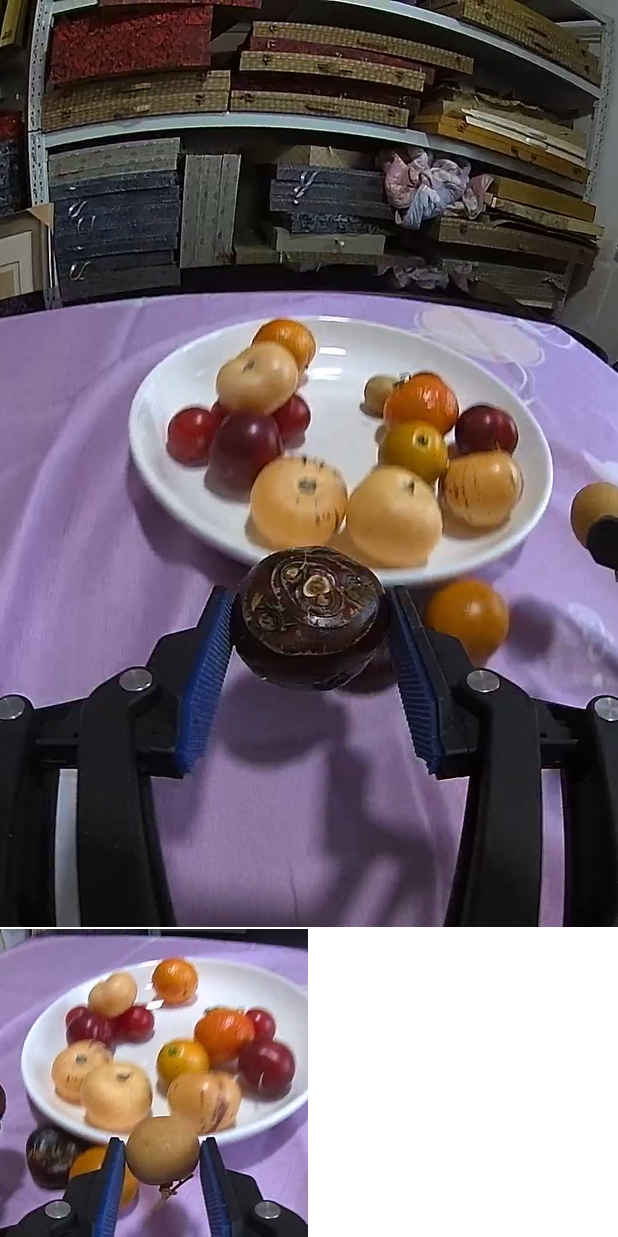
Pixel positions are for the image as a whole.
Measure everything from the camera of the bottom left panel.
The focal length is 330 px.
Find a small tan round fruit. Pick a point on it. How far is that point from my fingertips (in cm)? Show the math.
Where the fingertips would meet: at (163, 1157), depth ~ 12.9 cm
Small tan round fruit: at (161, 1149), depth ~ 11.6 cm
Forward = object depth - fingertip depth = 11.6 - 12.9 = -1.3 cm
Right of the fingertips ~ -0.1 cm
Down from the fingertips ~ -0.6 cm
Straight-line distance = sqrt(forward**2 + right**2 + down**2) = sqrt((-1.3)**2 + (-0.1)**2 + (-0.6)**2) = 1.4 cm
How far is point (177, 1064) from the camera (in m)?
0.22
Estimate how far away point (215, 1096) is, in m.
0.18
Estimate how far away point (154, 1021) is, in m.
0.29
